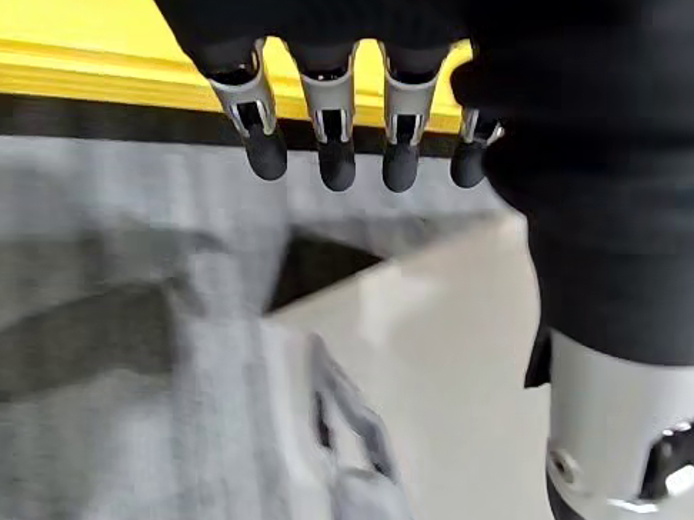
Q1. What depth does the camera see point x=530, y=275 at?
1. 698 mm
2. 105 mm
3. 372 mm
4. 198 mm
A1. 4. 198 mm

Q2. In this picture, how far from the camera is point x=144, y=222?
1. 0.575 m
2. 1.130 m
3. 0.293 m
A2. 1. 0.575 m

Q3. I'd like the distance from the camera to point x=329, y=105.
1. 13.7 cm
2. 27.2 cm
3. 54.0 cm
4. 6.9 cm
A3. 1. 13.7 cm

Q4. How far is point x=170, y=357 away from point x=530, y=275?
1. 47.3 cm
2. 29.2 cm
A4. 1. 47.3 cm

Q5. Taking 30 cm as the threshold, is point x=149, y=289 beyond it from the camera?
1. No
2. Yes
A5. 2. Yes

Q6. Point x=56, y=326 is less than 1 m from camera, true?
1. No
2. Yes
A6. 2. Yes

